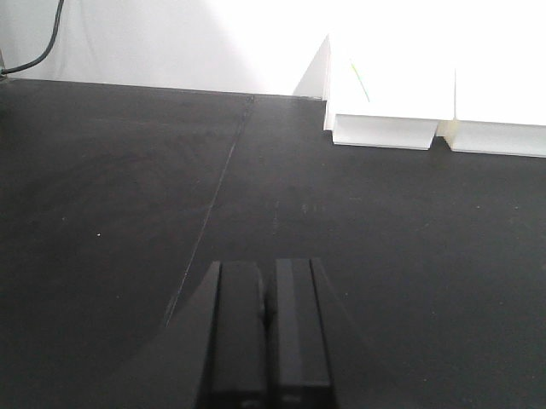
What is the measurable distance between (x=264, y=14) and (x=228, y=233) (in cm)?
45.1

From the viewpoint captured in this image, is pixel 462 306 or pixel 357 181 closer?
pixel 462 306

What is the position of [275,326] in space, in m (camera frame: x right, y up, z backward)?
(0.002, -0.029, -0.087)

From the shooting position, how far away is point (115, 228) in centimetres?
40.6

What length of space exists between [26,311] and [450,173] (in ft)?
1.53

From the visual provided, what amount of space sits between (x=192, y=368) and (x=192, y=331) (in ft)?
0.04

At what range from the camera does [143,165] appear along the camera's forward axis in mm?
518

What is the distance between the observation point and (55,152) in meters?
0.54

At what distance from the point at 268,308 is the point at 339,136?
0.50 m

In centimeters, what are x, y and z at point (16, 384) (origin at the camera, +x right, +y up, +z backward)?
(-15.5, -12.4, -26.4)

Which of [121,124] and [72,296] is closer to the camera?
[72,296]

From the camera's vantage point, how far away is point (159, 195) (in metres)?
0.46

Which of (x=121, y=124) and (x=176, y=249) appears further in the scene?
(x=121, y=124)

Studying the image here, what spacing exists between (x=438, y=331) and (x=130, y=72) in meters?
0.67

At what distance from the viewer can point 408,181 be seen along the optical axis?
502mm

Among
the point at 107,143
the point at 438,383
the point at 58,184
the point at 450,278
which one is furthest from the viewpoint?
the point at 107,143

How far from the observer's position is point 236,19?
71.4 cm

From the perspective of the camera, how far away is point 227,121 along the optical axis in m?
0.65

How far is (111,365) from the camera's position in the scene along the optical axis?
0.920 ft

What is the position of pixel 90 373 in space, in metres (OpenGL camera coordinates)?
(-0.112, -0.121, -0.273)

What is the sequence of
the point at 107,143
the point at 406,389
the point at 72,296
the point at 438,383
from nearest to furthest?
1. the point at 406,389
2. the point at 438,383
3. the point at 72,296
4. the point at 107,143

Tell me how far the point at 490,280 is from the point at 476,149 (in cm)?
26.6

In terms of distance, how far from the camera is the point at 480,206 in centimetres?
45.7
